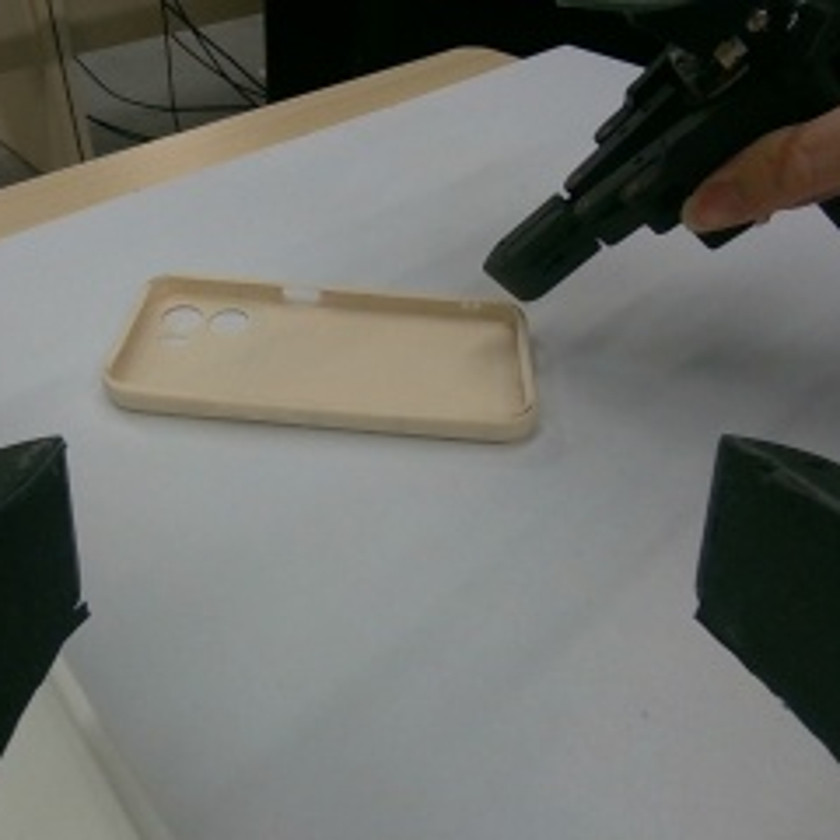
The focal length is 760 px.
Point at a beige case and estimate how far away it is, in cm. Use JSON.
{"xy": [243, 351], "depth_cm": 32.0}
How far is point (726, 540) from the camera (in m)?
0.09
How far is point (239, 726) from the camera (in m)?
0.20
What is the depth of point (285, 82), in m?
1.55
